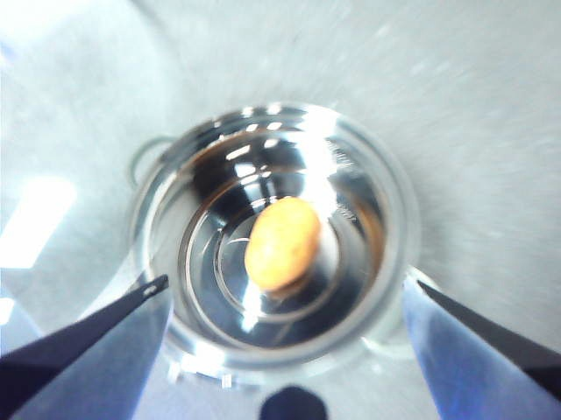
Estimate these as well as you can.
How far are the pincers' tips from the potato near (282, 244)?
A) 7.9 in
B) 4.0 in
A)
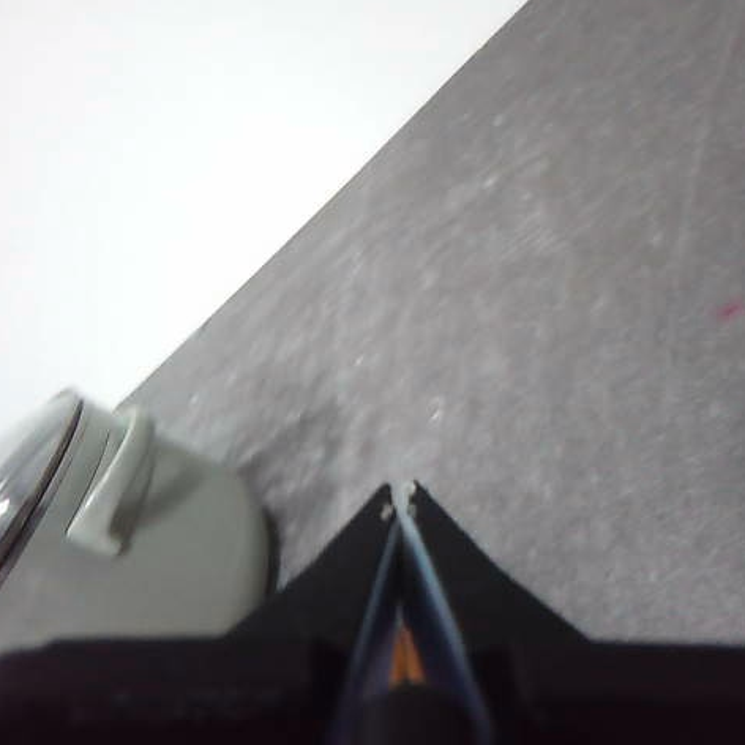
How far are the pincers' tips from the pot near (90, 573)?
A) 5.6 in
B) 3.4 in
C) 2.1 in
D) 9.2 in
D)
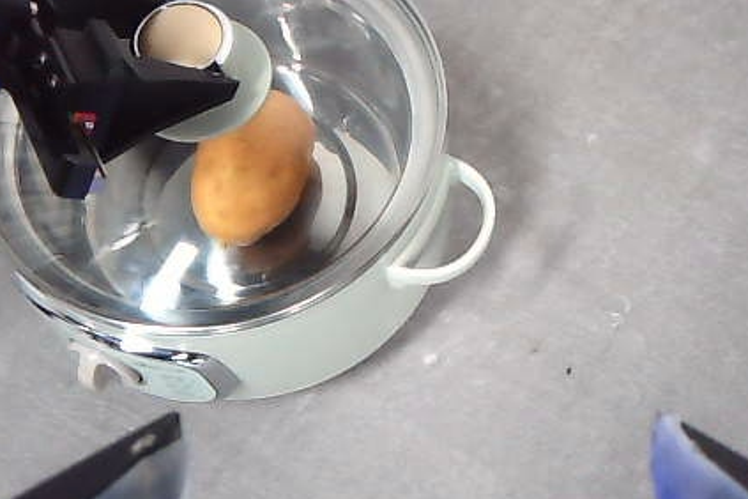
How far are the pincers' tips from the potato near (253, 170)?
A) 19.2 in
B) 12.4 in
B)
